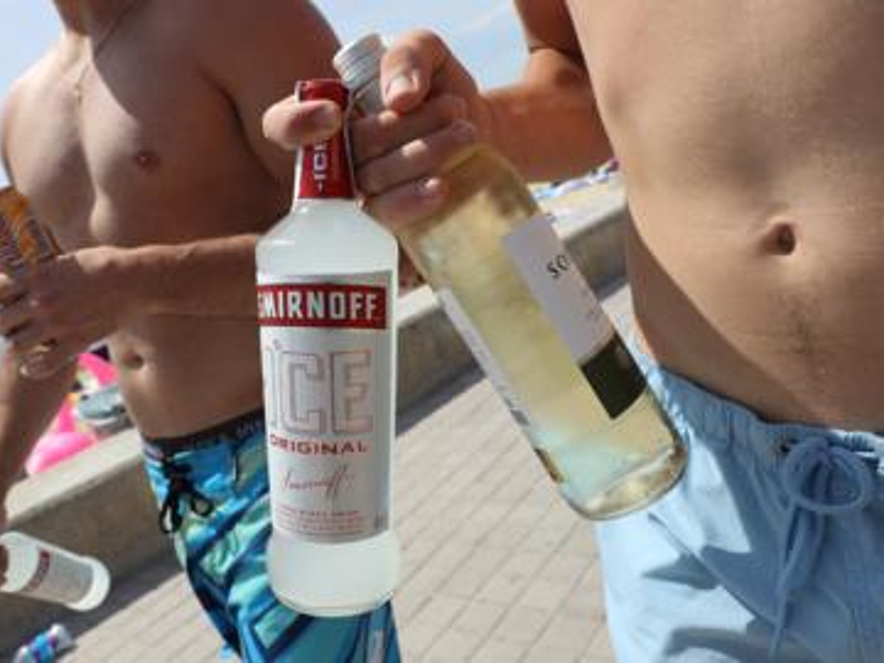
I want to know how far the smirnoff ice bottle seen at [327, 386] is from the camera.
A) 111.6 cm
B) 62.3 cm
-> B
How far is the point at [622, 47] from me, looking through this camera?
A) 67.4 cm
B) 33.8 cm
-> A
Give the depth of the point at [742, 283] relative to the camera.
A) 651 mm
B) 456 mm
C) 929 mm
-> A
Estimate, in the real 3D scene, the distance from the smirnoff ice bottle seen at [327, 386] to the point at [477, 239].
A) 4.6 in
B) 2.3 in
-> A
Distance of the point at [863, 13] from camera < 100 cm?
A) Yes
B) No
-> A
